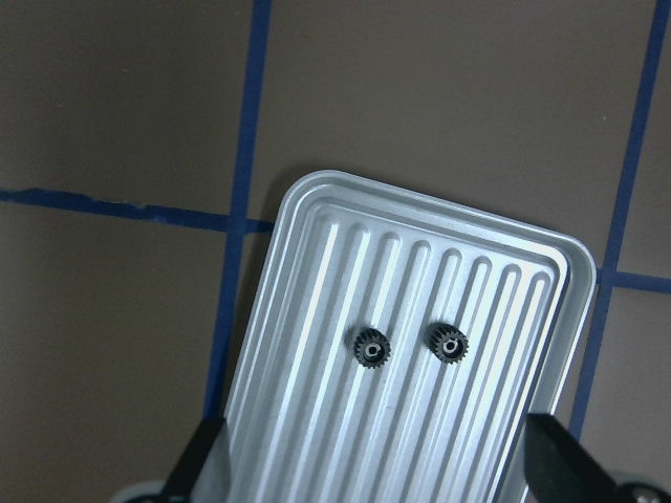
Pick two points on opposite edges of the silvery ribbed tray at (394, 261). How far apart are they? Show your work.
Physical size ≈ 20.2 cm
Edge pixels: (248, 327), (553, 409)
Size in pixels = sqrt((553 - 248)^2 + (409 - 327)^2) = 316 px
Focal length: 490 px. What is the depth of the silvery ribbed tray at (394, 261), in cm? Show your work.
Depth = focal length * physical size / size in pixels = 490 * 20.2 / 316 = 31.3 cm
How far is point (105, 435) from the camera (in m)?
0.295
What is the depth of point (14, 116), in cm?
26.7
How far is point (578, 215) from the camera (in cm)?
30.9
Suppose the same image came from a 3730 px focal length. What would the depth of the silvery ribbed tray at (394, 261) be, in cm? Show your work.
Depth = focal length * physical size / size in pixels = 3730 * 20.2 / 316 = 238.4 cm
